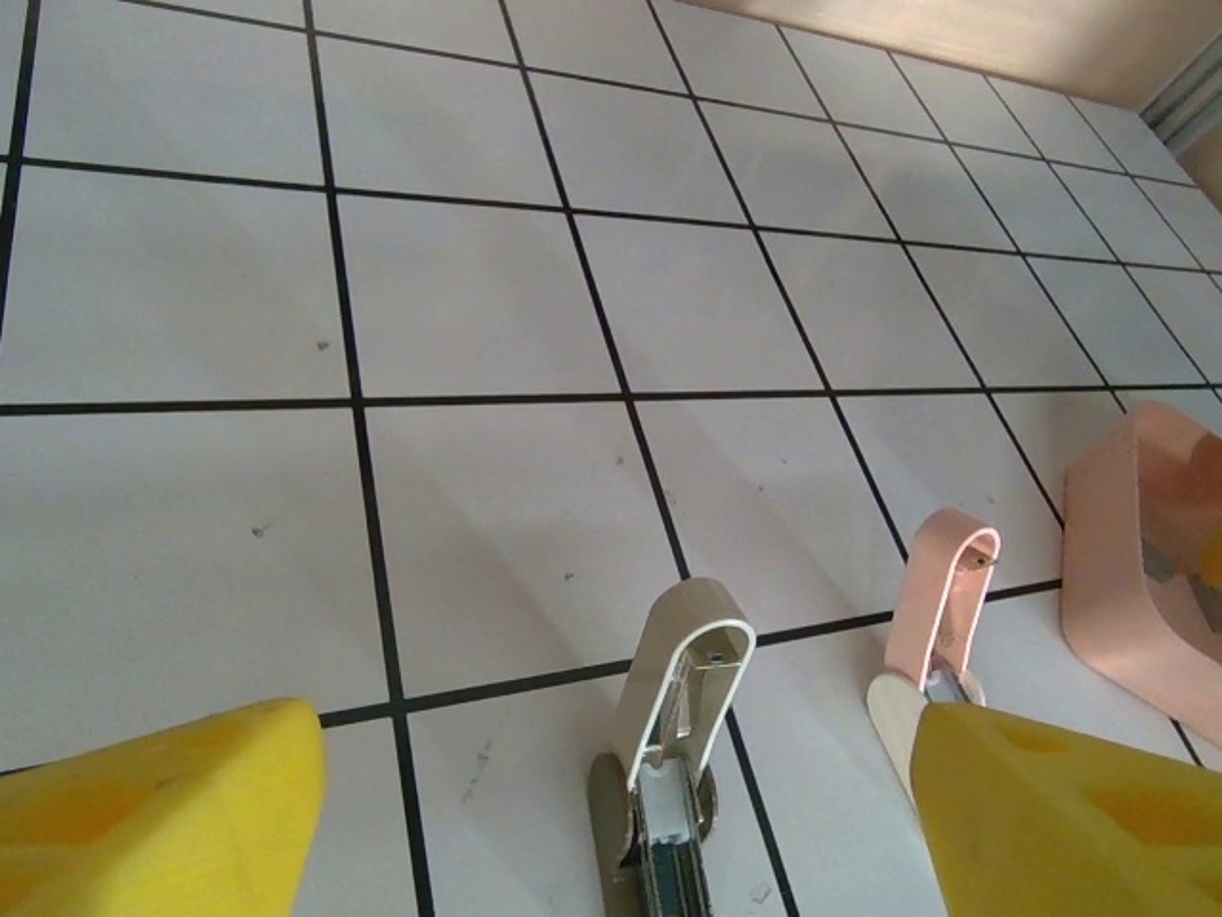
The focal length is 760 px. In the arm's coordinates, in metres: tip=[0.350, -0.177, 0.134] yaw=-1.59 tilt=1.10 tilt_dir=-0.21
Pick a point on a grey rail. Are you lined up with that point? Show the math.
Grey rail: pixel (667, 883)
Spot straight below the gripper: (439, 858)
Offset right in the image: about 0.055 m
Offset up in the image: about -0.005 m
Image right, in the arm's axes = (cos(yaw), sin(yaw)) = (cos(-1.59), sin(-1.59)) = (-0.019, -1.000)
Image up, in the arm's axes = (-sin(yaw), cos(yaw)) = (1.000, -0.019)
Move = offset right * image right + offset up * image up = 0.055 * (-0.019, -1.000) + (-0.005) * (1.000, -0.019) = (-0.006, -0.055) m
Target = tip + move = (0.350, -0.177) + (-0.006, -0.055) = (0.344, -0.232) m
Distance to move = sqrt((-0.006)^2 + (-0.055)^2) = 0.055 m
Lined up (within 0.02 m)? 0.055 >= 0.02, so no
